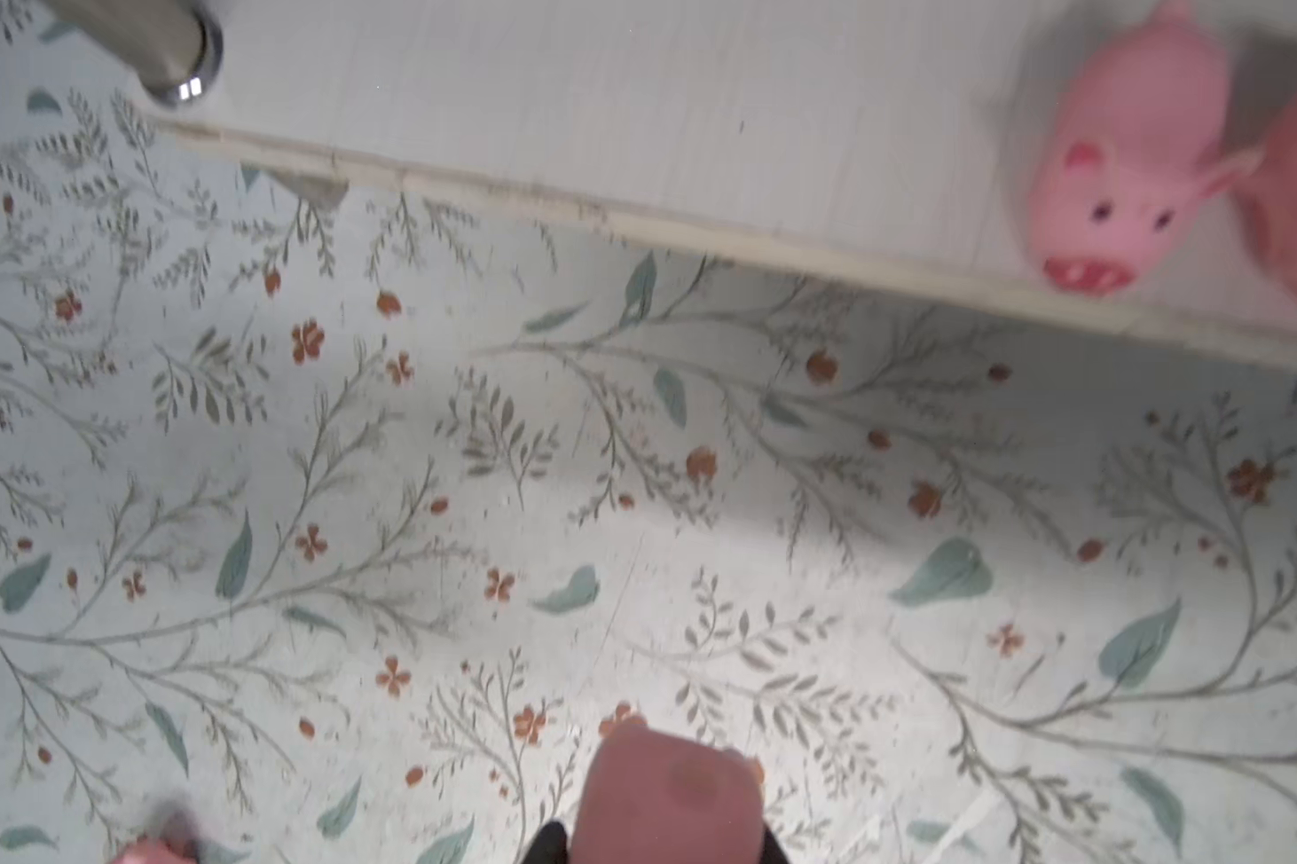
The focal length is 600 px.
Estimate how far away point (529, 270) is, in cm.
23.6
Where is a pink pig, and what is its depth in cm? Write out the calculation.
Location: (1133, 164)
Edges: (1069, 89), (1194, 214)
Size in pixels = √((1194 - 1069)² + (214 - 89)²) = 177 px
Actual size ≈ 3.5 cm
Depth = focal length × actual size / size in pixels = 600 × 3.5 / 177 = 11.9 cm
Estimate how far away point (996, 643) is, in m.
0.196
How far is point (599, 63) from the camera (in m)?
0.165
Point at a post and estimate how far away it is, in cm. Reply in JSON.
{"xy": [169, 43], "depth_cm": 17.9}
